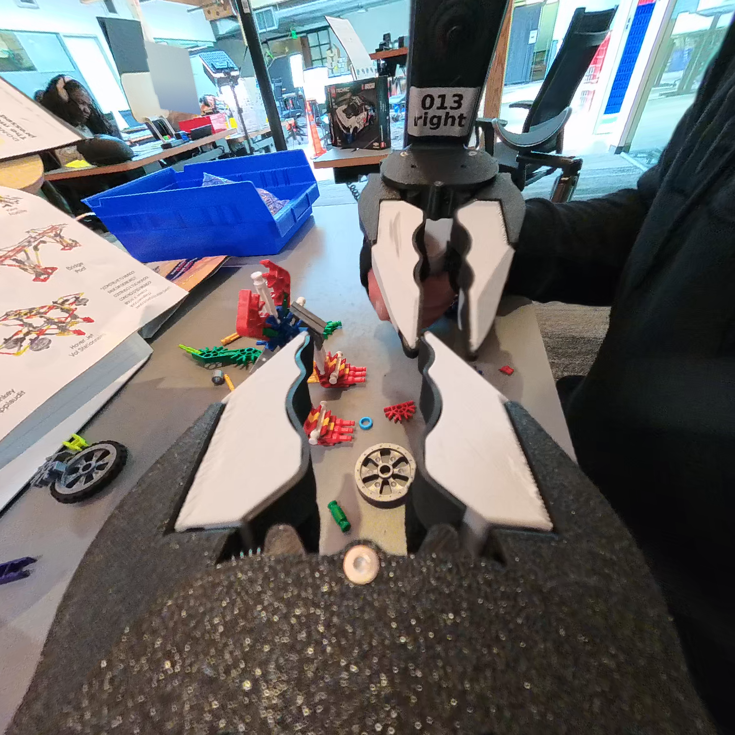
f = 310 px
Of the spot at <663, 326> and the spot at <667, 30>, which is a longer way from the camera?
I'd go with the spot at <667, 30>.

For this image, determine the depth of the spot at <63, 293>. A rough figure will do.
Its depth is about 18 cm.

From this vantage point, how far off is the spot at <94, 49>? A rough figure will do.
Somewhere near 467 cm.

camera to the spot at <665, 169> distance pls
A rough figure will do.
Estimated at 26 cm.

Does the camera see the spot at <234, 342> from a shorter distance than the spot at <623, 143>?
yep

